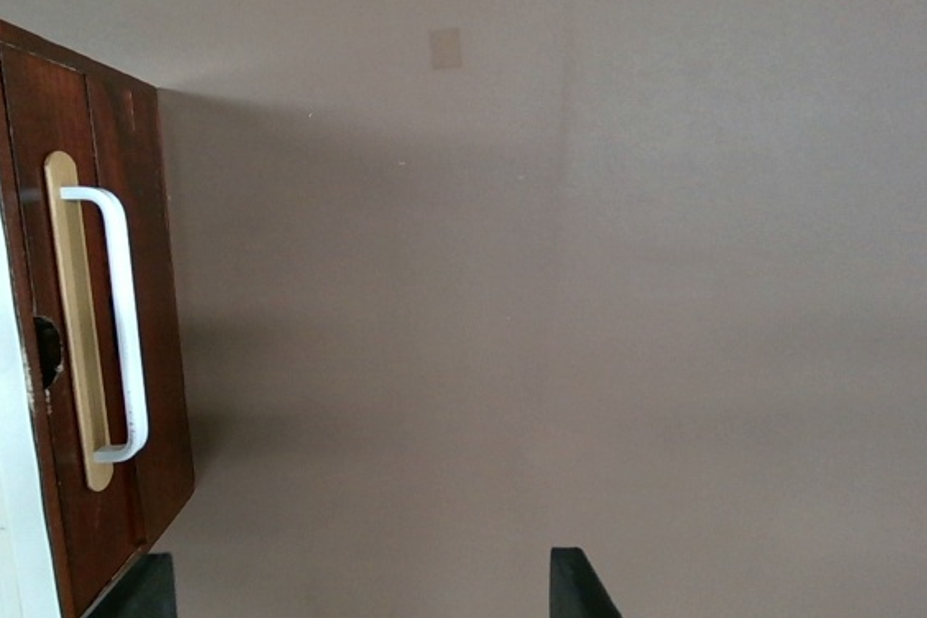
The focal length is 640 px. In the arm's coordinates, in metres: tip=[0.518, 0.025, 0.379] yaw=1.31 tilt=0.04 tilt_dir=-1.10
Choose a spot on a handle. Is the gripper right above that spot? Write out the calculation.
Handle: at (122, 327)
Going straight down, the gripper lands at: (403, 302)
Offset right in the image ≈ -0.165 m
Offset up in the image ≈ 0.009 m (measured in the arm's xy plane; from this camera angle, the point appears below the landing spot)
Image right, in the arm's axes = (cos(yaw), sin(yaw)) = (cos(1.31), sin(1.31)) = (0.258, 0.966)
Image up, in the arm's axes = (-sin(yaw), cos(yaw)) = (-0.966, 0.258)
Move = offset right · image right + offset up · image up = -0.165 · (0.258, 0.966) + 0.009 · (-0.966, 0.258) = (-0.051, -0.157) m
New position = tip + move = (0.518, 0.025) + (-0.051, -0.157) = (0.467, -0.132) m
Distance to move = √((-0.051)² + (-0.157)²) = 0.165 m
Lined up (within 0.02 m)? 0.165 ≥ 0.02, so no
